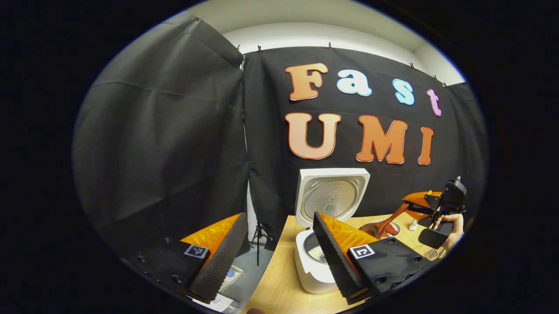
1. Give me the range from the camera to point <314, 196>.
A) 27 centimetres
B) 42 centimetres
B
2. What's the straight distance from point <314, 196> over to point <322, 83>?
A) 350 centimetres
B) 167 centimetres
C) 38 centimetres
D) 80 centimetres
D
3. What is the distance between the camera and point <353, 97>?
A) 72 centimetres
B) 157 centimetres
A
4. checking depth order, point <301, 256> or point <322, 83> nearer the camera?
A) point <301, 256>
B) point <322, 83>
A
5. Could you estimate how far point <265, 84> is from the camera?
A) 87 centimetres
B) 31 centimetres
C) 52 centimetres
A
6. How much distance separates the camera from point <235, 92>?
A) 81 centimetres
B) 173 centimetres
A
